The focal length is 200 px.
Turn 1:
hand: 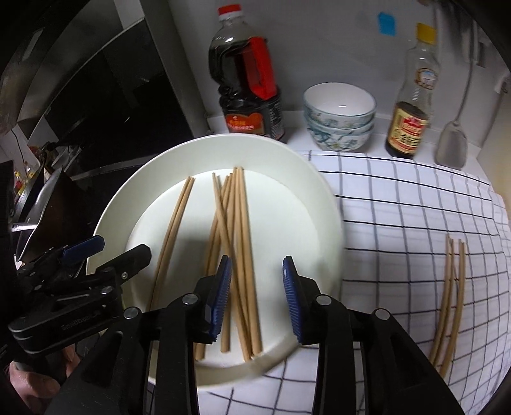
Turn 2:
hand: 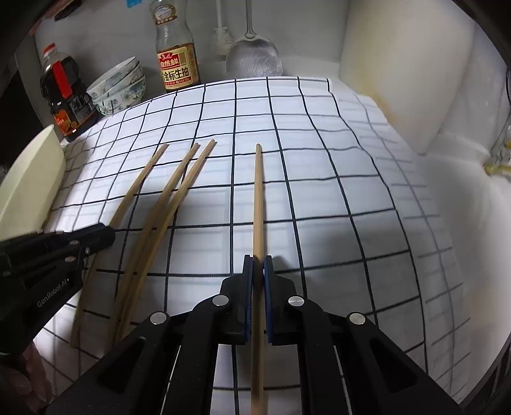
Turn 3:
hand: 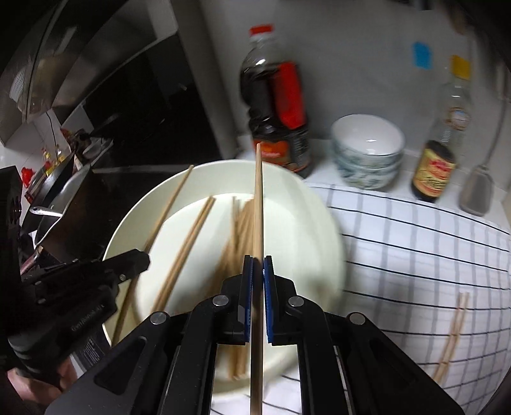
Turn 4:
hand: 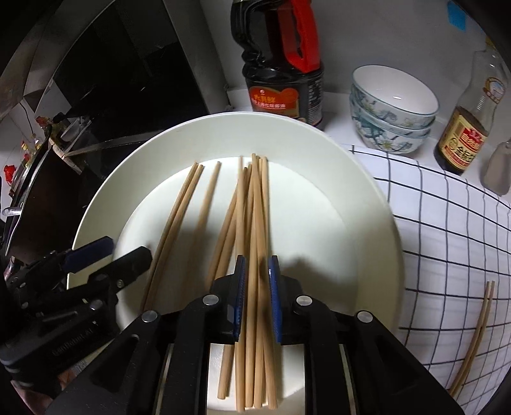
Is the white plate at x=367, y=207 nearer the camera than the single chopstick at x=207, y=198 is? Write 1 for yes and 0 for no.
1

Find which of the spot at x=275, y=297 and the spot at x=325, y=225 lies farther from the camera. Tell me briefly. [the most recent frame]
The spot at x=325, y=225, by depth.

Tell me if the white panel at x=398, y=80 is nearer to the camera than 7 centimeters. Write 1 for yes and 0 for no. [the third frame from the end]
0

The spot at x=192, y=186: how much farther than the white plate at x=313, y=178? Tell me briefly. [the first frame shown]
My estimate is 9.1 centimeters.

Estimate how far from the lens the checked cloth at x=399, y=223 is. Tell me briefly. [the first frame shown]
It's about 21.8 centimeters away.

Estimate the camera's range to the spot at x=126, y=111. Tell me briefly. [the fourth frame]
About 29.0 centimeters from the camera.

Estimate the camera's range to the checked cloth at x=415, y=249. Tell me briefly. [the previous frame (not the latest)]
The depth is 20.9 centimeters.

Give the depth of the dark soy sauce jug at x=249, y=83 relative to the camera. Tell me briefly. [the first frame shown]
Somewhere near 23.6 centimeters.

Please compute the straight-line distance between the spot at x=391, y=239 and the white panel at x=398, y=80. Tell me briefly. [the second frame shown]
Best guess: 23.8 centimeters.

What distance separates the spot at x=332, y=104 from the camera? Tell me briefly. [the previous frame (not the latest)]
28.8 centimeters or so.

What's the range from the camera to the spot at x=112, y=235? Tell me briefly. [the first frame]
Around 22.2 centimeters.

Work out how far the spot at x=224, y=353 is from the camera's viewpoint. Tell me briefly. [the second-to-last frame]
Depth: 16.6 centimeters.

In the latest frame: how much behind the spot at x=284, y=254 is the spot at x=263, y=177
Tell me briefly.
It's 3.4 centimeters farther away.

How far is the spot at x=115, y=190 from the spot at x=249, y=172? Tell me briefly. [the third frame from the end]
It's about 14.7 centimeters.

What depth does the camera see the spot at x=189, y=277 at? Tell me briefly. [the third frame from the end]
Depth: 12.6 centimeters.

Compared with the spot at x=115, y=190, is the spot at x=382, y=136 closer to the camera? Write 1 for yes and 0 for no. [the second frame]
0

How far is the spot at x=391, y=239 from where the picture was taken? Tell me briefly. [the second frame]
Estimated at 13.1 centimeters.

